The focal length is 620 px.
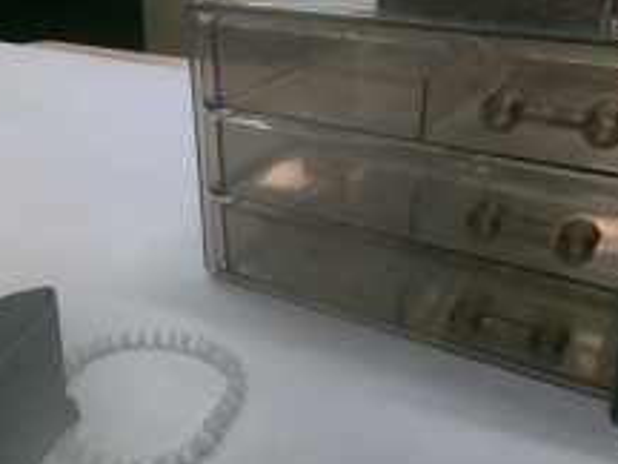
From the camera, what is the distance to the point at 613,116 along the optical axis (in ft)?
0.519

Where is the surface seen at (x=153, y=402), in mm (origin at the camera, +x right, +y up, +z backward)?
(-49, -53, -189)

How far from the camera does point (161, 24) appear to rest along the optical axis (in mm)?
1737

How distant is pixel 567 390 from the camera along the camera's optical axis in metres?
0.195

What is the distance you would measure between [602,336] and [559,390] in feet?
0.082

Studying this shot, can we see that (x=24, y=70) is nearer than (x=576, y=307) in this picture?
No

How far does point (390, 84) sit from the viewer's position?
182 millimetres

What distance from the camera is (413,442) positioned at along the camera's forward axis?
0.177m

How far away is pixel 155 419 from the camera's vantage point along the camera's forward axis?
0.183 m

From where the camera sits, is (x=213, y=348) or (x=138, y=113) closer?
(x=213, y=348)

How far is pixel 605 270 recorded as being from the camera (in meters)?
0.173

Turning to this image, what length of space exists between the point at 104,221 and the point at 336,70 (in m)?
0.152

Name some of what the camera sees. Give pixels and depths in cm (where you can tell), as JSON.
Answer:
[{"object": "drawer box", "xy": [539, 161], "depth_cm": 17.0}, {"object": "bracelet", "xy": [150, 405]}]

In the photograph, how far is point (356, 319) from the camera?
223 millimetres

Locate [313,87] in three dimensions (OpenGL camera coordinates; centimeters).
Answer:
(0.1, 4.4, -19.4)

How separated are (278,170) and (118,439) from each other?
0.327ft

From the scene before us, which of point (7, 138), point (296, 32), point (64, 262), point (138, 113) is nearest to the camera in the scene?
point (296, 32)

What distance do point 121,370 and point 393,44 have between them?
13.2 cm
